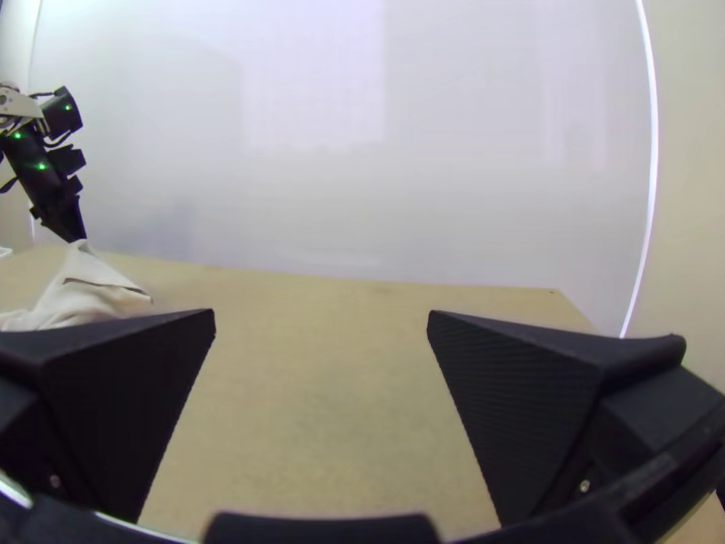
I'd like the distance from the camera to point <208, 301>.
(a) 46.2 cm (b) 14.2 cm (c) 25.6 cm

(a) 46.2 cm

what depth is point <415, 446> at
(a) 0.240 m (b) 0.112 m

(a) 0.240 m

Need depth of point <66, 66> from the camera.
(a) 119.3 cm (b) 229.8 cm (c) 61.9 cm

(c) 61.9 cm

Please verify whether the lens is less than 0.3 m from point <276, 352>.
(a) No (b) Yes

(a) No

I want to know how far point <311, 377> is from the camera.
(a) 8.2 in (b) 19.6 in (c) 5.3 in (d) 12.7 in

(d) 12.7 in

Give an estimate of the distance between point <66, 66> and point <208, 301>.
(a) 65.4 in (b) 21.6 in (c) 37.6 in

(c) 37.6 in

